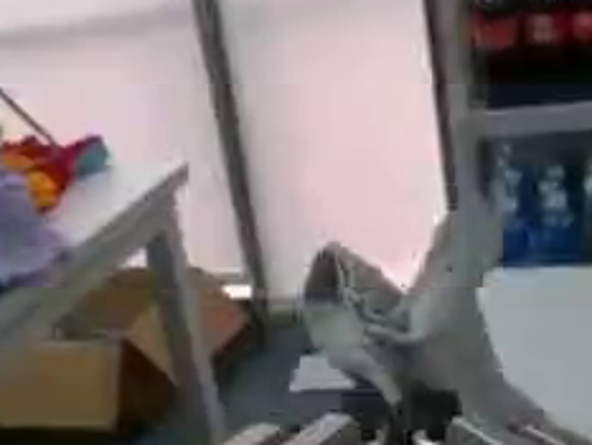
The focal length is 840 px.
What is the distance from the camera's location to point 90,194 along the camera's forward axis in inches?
40.59

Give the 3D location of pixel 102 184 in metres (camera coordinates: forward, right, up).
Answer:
(1.073, -0.242, 0.049)

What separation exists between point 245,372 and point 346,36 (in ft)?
2.770

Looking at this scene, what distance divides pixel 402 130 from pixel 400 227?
0.822ft

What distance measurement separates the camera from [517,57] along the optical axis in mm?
1292

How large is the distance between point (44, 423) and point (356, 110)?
40.15 inches

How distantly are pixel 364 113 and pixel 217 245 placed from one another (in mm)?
559

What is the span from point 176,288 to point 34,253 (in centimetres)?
31.9

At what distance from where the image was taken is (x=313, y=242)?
218.1 centimetres

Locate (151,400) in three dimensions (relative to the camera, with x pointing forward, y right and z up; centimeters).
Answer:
(196.7, -33.0, -40.8)

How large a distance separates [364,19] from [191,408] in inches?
43.22

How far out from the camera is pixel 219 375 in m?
2.086

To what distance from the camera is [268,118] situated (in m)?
2.095

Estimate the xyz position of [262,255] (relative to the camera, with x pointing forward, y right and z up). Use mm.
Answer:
(2240, -84, -86)

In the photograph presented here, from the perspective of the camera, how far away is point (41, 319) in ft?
2.681

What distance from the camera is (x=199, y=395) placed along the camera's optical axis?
115.7 centimetres

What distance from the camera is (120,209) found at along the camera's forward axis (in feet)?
3.119

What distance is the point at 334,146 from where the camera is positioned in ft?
6.793
